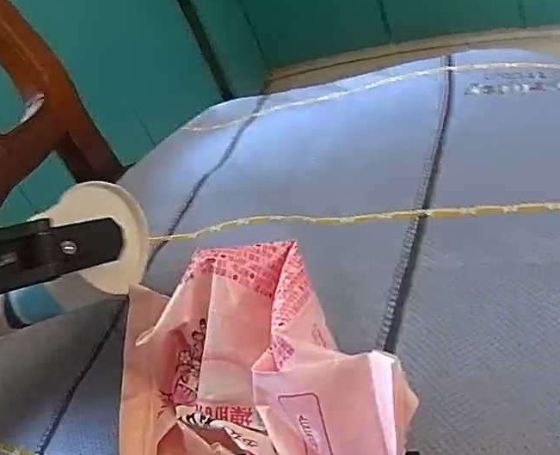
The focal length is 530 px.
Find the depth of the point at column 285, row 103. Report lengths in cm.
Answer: 43.2cm
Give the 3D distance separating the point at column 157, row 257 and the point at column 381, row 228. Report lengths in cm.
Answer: 13.9cm
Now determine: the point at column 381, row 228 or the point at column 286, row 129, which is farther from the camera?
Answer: The point at column 286, row 129
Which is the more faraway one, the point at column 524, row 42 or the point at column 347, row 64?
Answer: The point at column 347, row 64
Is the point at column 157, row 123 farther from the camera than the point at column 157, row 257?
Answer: Yes
